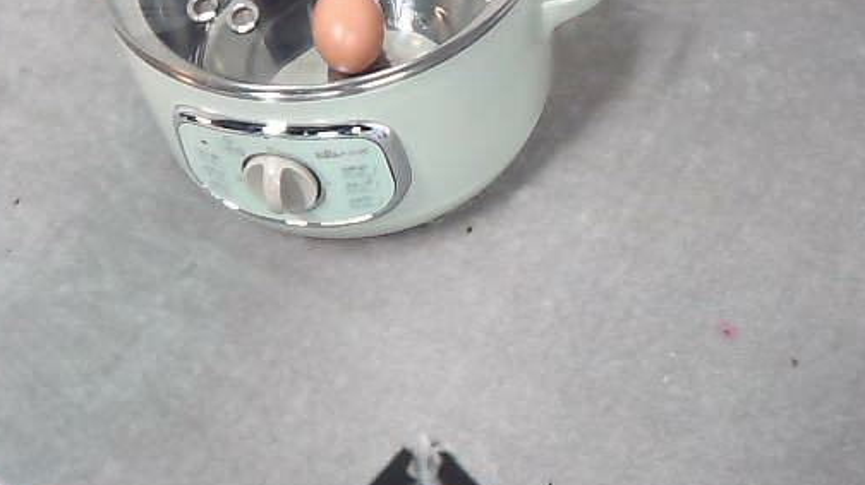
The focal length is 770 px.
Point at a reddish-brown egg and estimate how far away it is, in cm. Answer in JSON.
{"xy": [350, 24], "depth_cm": 43.8}
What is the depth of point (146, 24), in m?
0.397
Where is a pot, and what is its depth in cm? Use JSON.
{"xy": [435, 132], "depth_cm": 39.0}
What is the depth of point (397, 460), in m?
0.123
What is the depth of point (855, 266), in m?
0.436
